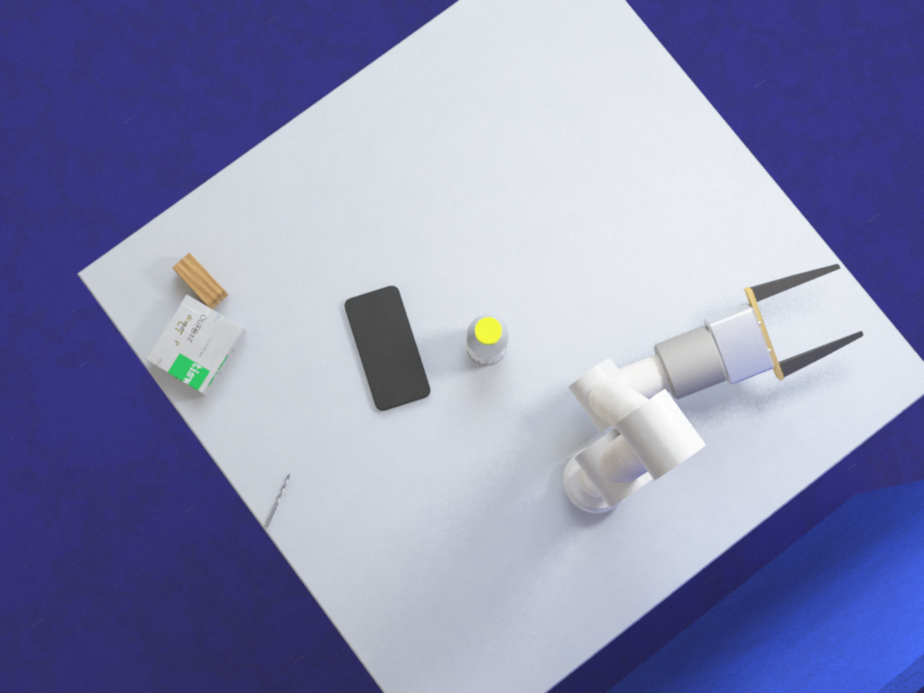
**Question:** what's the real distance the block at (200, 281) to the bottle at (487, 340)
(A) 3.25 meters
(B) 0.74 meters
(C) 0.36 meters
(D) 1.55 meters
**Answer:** (C) 0.36 meters

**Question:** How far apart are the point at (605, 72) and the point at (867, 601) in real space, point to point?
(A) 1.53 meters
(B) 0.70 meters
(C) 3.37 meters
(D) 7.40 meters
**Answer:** (B) 0.70 meters

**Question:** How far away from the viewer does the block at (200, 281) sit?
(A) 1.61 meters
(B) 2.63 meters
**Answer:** (A) 1.61 meters

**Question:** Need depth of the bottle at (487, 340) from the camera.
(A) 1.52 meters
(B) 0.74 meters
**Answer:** (A) 1.52 meters

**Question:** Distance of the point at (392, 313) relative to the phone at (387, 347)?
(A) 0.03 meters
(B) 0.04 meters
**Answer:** (B) 0.04 meters

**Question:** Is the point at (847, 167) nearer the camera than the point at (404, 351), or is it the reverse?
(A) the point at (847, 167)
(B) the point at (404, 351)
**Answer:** (B) the point at (404, 351)

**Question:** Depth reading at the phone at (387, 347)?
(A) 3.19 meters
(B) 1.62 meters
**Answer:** (B) 1.62 meters

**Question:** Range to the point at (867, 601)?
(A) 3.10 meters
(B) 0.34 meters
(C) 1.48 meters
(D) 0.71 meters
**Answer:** (C) 1.48 meters

